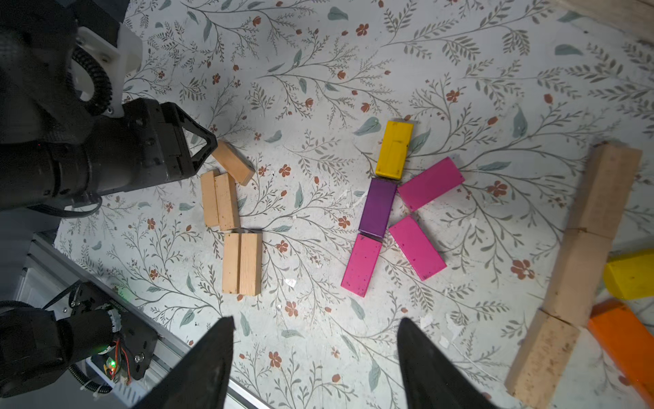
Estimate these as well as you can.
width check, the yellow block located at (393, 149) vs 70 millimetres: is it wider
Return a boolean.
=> false
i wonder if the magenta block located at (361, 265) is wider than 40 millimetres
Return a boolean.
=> false
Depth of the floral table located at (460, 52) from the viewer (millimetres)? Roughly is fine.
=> 262 millimetres
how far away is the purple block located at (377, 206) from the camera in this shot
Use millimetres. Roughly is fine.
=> 260 millimetres
